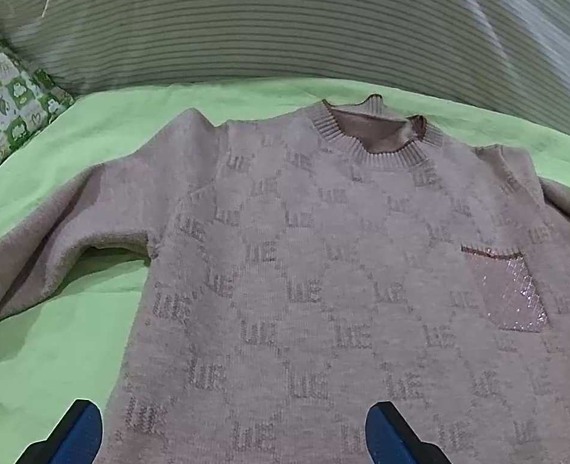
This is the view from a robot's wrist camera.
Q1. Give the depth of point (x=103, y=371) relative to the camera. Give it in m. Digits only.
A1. 0.23

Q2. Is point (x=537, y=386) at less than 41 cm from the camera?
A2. Yes

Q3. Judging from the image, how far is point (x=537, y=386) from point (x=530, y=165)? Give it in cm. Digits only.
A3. 29

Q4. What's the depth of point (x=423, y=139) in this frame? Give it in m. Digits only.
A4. 0.41

